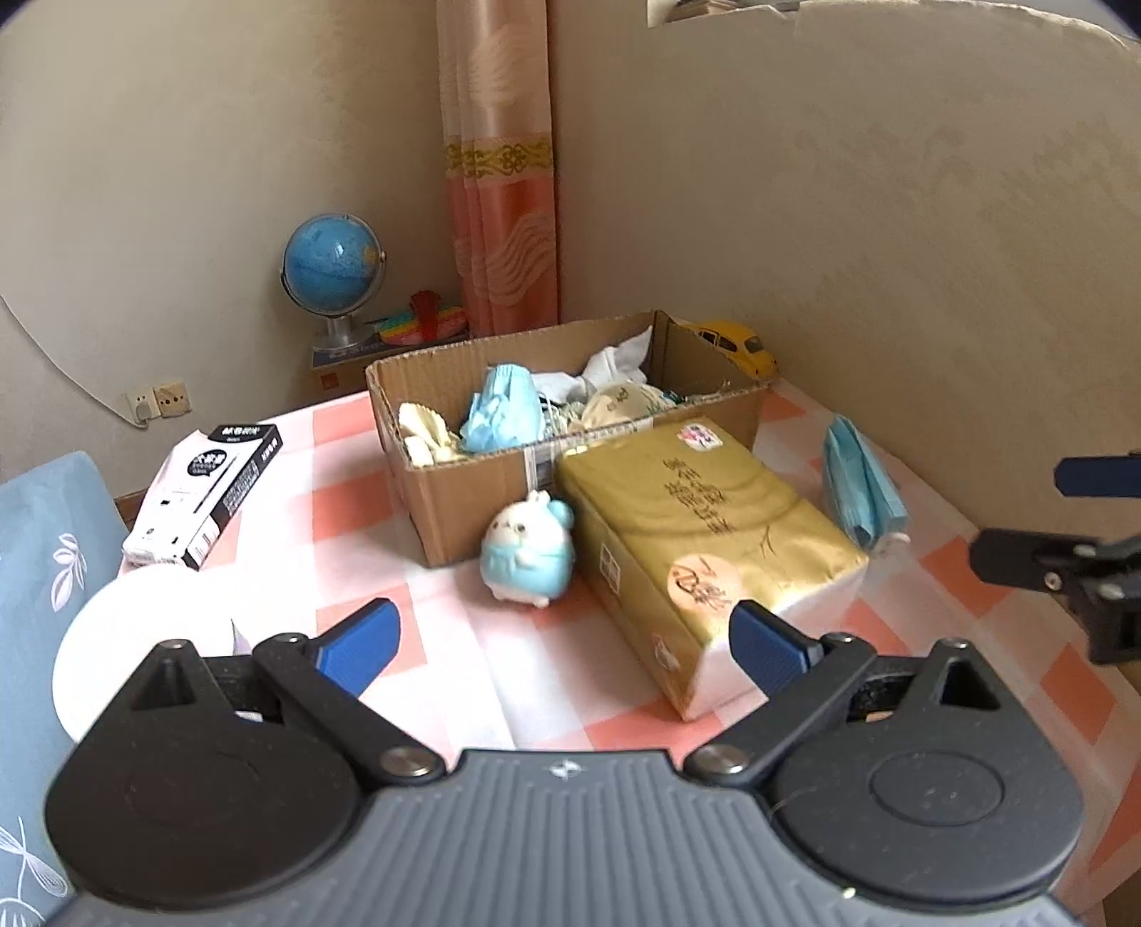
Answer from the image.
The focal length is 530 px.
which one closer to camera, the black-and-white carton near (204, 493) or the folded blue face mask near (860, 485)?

The folded blue face mask is in front.

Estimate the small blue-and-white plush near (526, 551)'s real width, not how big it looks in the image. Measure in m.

Maybe 0.044 metres.

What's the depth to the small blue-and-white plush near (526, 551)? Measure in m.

Looks like 0.238 metres.

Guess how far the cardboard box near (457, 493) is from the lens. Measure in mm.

The depth is 259 millimetres.

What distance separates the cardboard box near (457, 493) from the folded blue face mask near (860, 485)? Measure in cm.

Close to 21.7 centimetres.

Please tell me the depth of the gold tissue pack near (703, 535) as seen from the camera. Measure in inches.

It's about 8.5 inches away.

